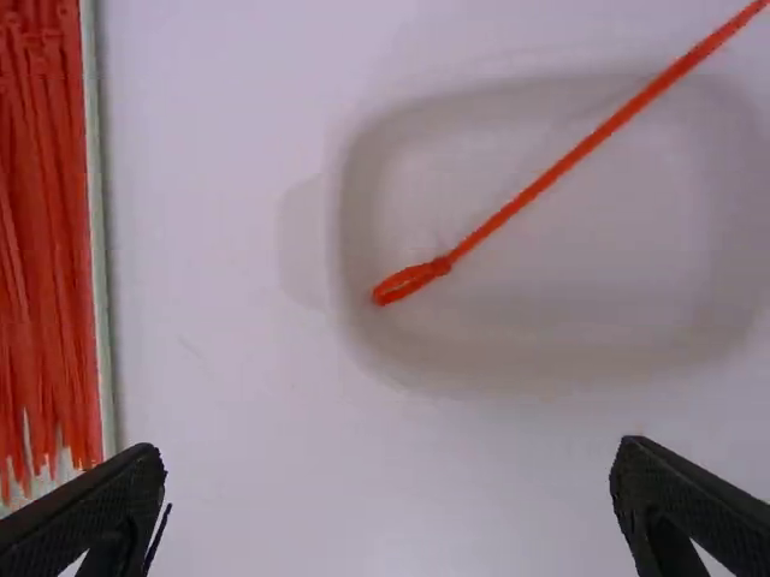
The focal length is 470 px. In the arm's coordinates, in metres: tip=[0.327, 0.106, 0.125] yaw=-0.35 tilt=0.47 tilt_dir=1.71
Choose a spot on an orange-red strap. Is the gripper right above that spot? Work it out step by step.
Orange-red strap: at (407, 281)
Going straight down, the gripper lands at: (461, 348)
Error right in the picture ≈ -0.029 m
Error up in the picture ≈ 0.035 m
Picture right, in the arm's axes = (cos(yaw), sin(yaw)) = (cos(-0.35), sin(-0.35)) = (0.939, -0.343)
Picture up, in the arm's axes = (-sin(yaw), cos(yaw)) = (0.343, 0.939)
Move = error right · picture right + error up · picture up = -0.029 · (0.939, -0.343) + 0.035 · (0.343, 0.939) = (-0.015, 0.043) m
New position = tip + move = (0.327, 0.106) + (-0.015, 0.043) = (0.312, 0.149) m
Distance to move = √((-0.015)² + 0.043²) = 0.046 m
Lined up (within 0.02 m)? 0.046 ≥ 0.02, so no
